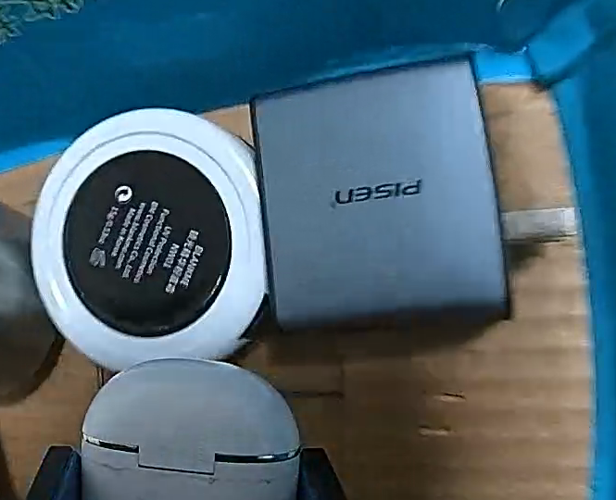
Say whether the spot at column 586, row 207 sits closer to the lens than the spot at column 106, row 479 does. No
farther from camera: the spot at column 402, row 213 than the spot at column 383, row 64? No
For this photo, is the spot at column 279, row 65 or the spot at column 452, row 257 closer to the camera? The spot at column 452, row 257
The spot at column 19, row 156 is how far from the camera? Approximately 18.3 cm
